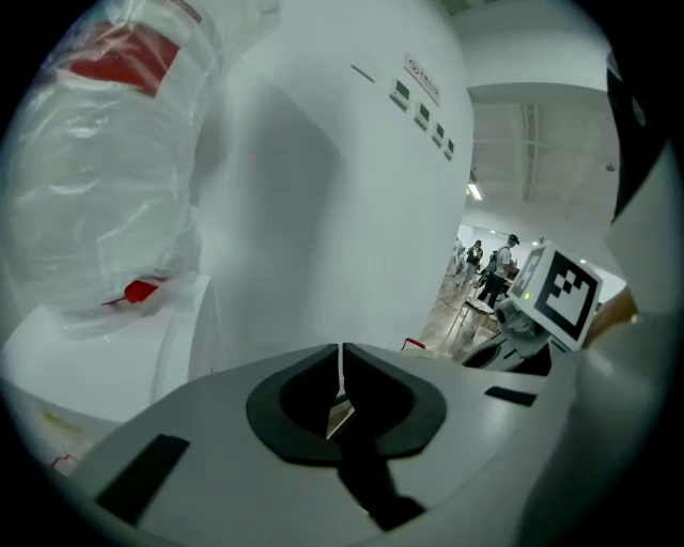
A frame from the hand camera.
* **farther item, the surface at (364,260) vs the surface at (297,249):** the surface at (364,260)
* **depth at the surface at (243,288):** 308 mm
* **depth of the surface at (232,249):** 274 mm
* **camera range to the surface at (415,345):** 667 mm
